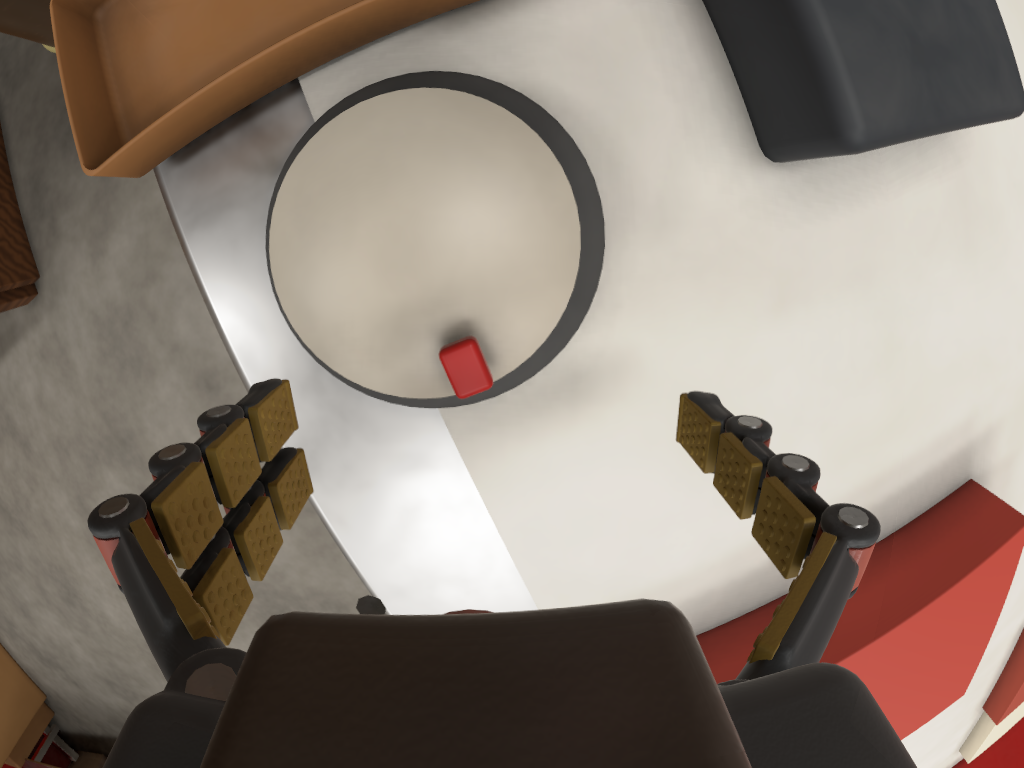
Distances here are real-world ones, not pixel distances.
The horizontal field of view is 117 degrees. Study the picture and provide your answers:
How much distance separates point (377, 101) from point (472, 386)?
121 mm

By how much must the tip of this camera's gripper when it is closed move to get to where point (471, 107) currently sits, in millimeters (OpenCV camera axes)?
(-8, -122, 6)

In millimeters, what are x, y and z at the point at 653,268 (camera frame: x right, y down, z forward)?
(71, -58, 241)

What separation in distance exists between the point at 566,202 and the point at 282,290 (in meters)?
0.122

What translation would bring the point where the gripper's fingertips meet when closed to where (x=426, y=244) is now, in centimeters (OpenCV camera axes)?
(-2.5, -6.8, 1.7)

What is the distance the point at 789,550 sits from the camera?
0.325ft

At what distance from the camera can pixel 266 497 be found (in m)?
0.135

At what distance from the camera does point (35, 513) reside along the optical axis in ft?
4.298

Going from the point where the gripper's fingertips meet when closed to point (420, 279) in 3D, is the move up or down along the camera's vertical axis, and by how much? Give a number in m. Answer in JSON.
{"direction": "up", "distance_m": 0.055}

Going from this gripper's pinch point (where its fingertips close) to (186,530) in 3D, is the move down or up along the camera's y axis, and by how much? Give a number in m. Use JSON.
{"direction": "down", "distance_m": 0.018}

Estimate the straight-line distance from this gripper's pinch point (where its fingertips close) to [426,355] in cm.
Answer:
4.9

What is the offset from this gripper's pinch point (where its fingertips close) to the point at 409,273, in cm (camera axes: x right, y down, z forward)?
(-3.2, -5.8, 2.0)

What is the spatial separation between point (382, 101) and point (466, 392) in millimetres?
122

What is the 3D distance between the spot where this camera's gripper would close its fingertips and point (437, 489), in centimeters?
13.6

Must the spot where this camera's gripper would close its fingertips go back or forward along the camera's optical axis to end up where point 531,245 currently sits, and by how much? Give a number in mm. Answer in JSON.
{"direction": "forward", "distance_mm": 21}

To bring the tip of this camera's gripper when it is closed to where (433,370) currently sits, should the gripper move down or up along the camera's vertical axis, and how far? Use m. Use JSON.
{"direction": "up", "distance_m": 0.020}

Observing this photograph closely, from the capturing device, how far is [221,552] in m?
0.110

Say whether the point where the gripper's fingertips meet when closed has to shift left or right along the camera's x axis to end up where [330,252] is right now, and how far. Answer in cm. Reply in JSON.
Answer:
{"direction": "left", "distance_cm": 6.4}

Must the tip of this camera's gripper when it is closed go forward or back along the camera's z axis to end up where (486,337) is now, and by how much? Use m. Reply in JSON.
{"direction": "forward", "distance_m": 0.031}

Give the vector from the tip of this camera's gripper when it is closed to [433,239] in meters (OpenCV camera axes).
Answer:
(-0.022, -0.070, 0.016)
